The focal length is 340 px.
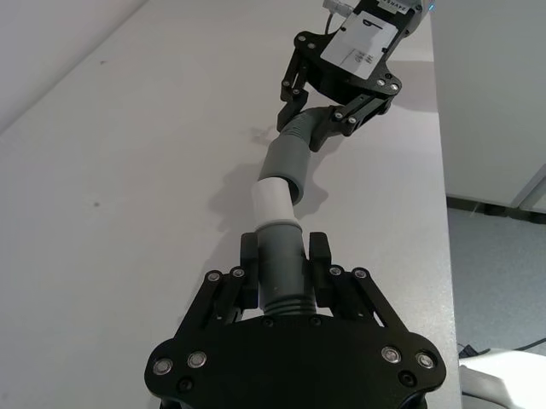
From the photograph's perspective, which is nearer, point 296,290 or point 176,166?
point 296,290

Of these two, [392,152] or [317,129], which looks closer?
[317,129]

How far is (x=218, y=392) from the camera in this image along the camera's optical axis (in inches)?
3.83

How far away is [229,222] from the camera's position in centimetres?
32.8

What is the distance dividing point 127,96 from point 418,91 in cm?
41.0

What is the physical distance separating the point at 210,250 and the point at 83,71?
0.379 meters

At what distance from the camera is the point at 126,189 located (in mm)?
343

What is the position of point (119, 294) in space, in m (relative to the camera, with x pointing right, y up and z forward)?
(-0.124, -0.072, 0.272)

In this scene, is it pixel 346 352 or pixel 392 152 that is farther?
pixel 392 152

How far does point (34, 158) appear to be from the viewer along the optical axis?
0.368m

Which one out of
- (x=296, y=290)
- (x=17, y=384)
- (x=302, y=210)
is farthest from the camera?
(x=302, y=210)

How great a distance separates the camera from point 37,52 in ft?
1.507

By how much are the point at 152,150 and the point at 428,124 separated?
347 mm

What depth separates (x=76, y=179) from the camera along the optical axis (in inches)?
13.79

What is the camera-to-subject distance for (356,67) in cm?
25.7

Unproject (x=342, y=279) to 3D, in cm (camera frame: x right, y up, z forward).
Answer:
(3.2, -3.3, 15.3)

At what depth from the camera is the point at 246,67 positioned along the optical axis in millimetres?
529

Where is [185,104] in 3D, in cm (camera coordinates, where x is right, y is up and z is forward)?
(-11.7, 13.7, 45.2)

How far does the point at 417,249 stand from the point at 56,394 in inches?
12.01

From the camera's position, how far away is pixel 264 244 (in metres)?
0.176

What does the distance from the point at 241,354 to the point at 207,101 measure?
1.336 ft

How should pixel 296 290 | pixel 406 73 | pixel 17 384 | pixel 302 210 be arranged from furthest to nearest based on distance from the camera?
pixel 406 73 > pixel 302 210 > pixel 17 384 > pixel 296 290

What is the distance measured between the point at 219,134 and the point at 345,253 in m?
0.219
